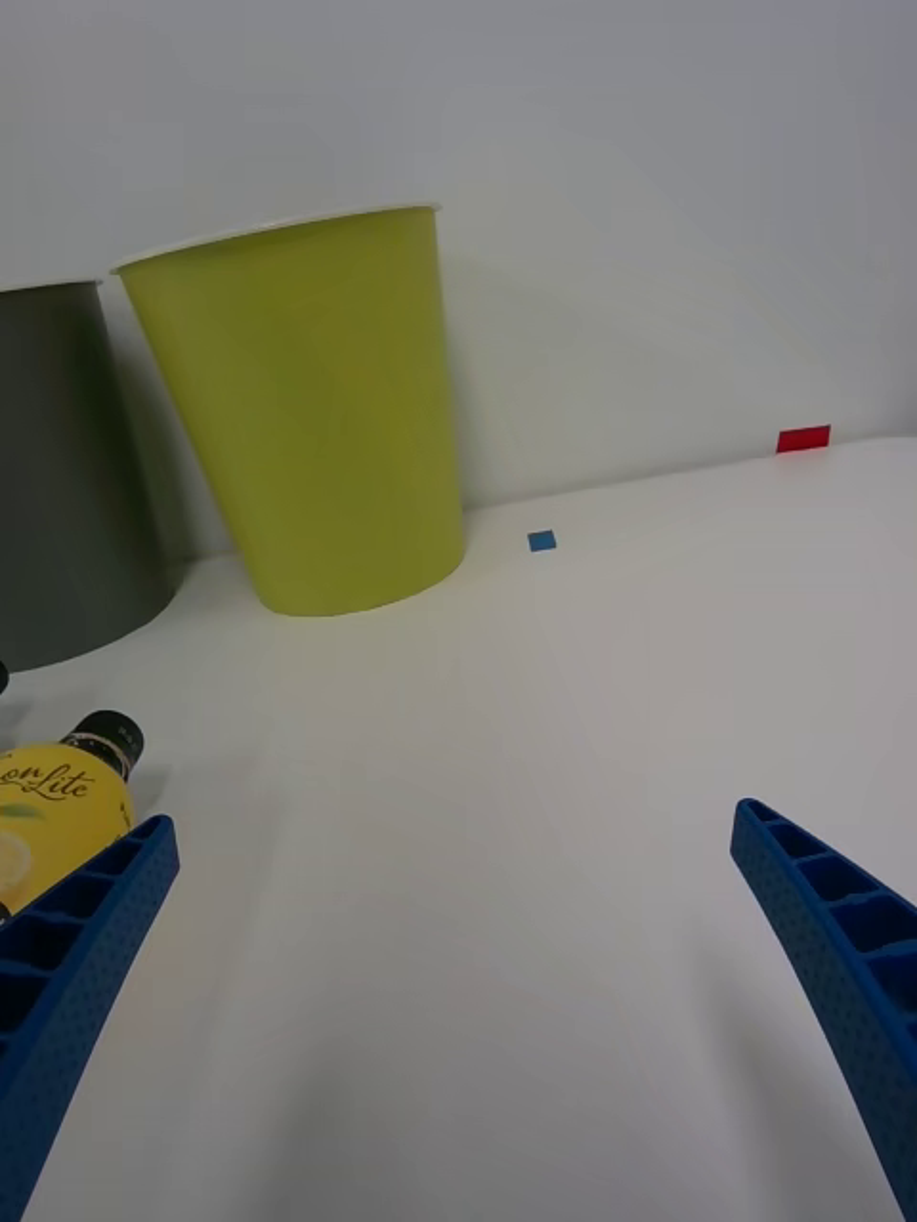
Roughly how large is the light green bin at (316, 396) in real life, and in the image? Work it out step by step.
Real size ≈ 22.7 cm
Opposite edges: (272, 229), (354, 609)
Size in pixels = √((354 - 272)² + (609 - 229)²) = 389 px
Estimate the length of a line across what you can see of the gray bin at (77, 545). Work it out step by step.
Real size ≈ 24.2 cm
Opposite edges: (85, 283), (85, 652)
Size in pixels = 652 - 283 = 369 px
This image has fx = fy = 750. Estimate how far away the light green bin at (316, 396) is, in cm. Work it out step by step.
Depth = focal length · real size / size in pixels = 750 · 22.7 / 389 = 43.8 cm
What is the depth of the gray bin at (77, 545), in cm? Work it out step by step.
Depth = focal length · real size / size in pixels = 750 · 24.2 / 369 = 49.2 cm
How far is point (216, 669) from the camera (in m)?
0.46
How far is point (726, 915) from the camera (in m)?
0.23
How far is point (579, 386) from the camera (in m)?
0.61
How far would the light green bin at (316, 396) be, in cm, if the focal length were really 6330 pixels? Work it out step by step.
Depth = focal length · real size / size in pixels = 6330 · 22.7 / 389 = 369.4 cm
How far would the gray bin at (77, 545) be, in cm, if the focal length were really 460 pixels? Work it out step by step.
Depth = focal length · real size / size in pixels = 460 · 24.2 / 369 = 30.2 cm
